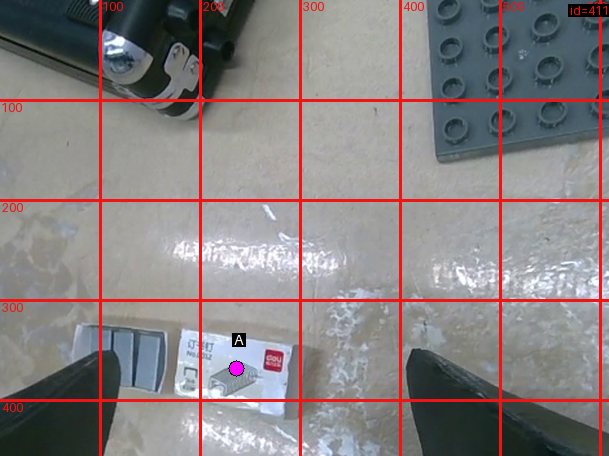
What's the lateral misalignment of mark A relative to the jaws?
Left by 1.1 centimetres
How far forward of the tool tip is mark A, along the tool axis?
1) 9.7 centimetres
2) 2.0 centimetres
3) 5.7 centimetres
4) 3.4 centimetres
4)
